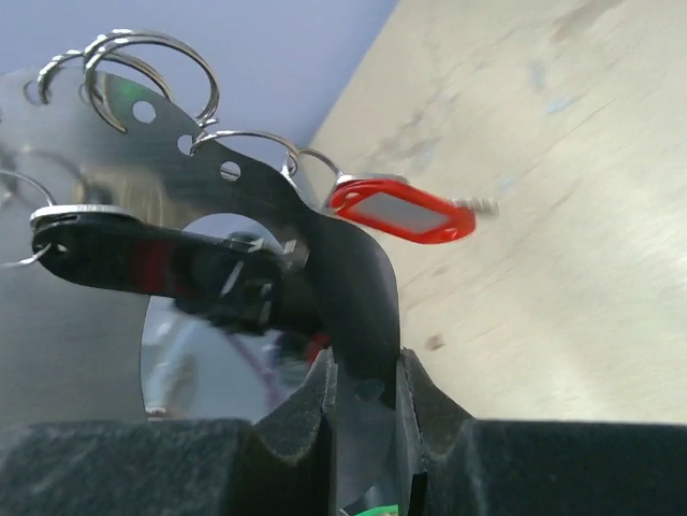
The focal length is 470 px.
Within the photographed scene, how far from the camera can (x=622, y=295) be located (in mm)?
262

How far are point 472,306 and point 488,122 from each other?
15.9 centimetres

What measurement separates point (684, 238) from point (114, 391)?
0.277 meters

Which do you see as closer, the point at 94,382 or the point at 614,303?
the point at 94,382

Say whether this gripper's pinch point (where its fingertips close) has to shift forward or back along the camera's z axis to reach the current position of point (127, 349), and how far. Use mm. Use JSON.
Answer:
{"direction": "back", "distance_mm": 34}

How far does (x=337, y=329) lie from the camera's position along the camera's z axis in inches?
4.69

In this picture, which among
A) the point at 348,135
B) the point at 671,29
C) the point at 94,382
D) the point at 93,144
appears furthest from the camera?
the point at 348,135

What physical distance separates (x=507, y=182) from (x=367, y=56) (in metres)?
0.323

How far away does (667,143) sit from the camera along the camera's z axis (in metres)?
0.263

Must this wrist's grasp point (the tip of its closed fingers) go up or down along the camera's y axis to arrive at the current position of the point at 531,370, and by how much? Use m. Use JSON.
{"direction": "down", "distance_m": 0.045}

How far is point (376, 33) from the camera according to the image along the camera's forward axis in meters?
0.624

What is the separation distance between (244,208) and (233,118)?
0.594 m

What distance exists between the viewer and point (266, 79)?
63.0 centimetres

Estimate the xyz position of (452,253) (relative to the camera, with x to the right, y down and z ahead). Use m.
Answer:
(0.091, -0.004, 0.383)

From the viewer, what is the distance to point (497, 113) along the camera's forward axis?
0.383 m

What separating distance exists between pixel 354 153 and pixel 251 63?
0.192 m

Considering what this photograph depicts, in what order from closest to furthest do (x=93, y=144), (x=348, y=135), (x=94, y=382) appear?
(x=93, y=144) < (x=94, y=382) < (x=348, y=135)

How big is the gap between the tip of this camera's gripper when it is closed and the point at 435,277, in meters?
0.255

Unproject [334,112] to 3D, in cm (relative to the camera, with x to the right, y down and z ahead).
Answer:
(-1.1, -19.4, 62.7)

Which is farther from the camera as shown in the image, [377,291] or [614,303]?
[614,303]

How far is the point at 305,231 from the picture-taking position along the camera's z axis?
10.9cm

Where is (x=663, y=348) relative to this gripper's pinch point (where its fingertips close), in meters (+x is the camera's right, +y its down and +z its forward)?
(0.164, 0.021, 0.089)

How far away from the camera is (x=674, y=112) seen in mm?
264

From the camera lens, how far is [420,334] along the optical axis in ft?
1.274

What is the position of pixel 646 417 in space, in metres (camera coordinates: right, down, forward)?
(0.162, 0.085, 0.235)

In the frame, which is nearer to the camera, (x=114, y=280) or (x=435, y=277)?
(x=114, y=280)

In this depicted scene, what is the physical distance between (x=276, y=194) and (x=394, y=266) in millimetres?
341
